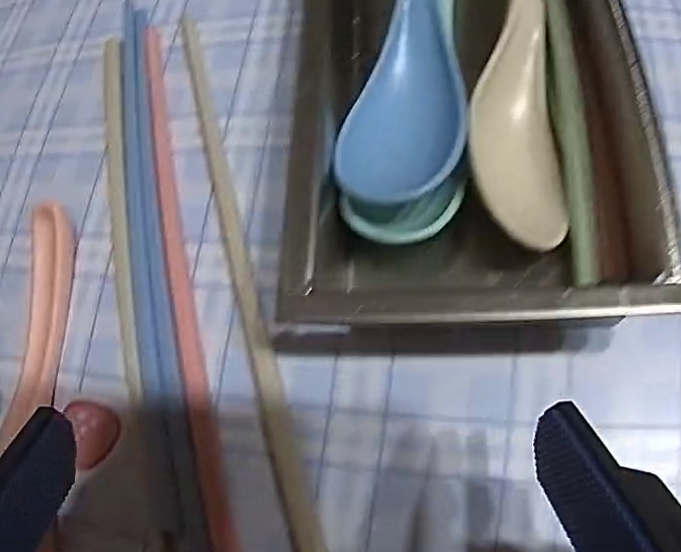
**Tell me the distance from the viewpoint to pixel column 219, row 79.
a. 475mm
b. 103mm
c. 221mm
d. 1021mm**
c

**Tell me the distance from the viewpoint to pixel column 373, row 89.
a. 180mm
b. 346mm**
a

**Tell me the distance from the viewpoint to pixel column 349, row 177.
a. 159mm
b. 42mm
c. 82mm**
a

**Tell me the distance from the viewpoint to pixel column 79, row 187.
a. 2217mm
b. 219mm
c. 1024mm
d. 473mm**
b

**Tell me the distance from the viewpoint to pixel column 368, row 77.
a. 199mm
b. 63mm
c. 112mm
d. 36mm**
a

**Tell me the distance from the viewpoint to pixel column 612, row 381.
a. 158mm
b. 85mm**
a

